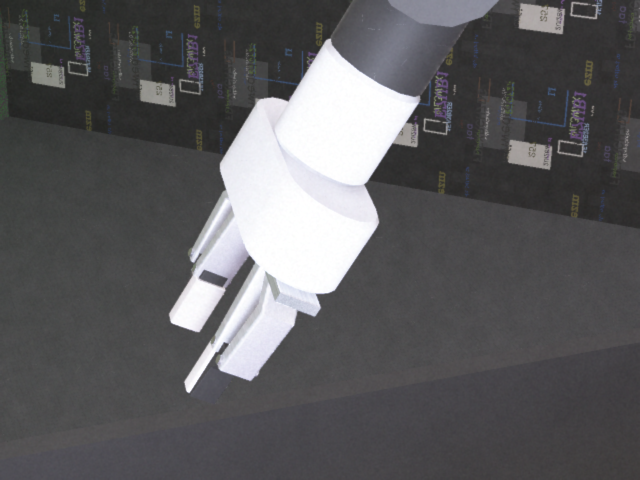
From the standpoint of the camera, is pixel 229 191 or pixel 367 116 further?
pixel 229 191

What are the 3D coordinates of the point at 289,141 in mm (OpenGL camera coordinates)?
(-14, 45, -666)

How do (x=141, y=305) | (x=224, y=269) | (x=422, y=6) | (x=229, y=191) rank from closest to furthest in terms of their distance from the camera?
(x=422, y=6), (x=229, y=191), (x=224, y=269), (x=141, y=305)

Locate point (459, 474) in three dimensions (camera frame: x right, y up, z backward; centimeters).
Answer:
(10.4, -17.4, -108.5)

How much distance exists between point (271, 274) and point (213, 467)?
377mm

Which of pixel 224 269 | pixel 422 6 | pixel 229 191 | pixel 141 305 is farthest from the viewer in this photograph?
pixel 141 305

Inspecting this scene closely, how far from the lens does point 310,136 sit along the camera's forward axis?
0.660m

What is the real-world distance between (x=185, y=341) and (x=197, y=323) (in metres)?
2.370

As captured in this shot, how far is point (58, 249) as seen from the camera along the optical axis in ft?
11.487

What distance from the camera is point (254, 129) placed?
2.292ft

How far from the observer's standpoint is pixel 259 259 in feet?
2.150

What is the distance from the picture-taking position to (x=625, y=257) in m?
3.517

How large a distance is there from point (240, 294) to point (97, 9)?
3.466 metres

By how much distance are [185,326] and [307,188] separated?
0.141 meters

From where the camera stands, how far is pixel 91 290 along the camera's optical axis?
10.868 ft

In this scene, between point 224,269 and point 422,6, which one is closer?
point 422,6

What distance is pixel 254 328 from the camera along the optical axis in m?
0.666

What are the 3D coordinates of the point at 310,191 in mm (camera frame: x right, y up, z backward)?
(-4, 21, -647)

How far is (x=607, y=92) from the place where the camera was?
3.560 m

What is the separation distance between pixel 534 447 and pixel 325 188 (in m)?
0.501

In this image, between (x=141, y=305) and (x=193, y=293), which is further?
(x=141, y=305)

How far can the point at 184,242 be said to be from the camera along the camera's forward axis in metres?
3.549

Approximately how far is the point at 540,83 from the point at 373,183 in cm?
54.5
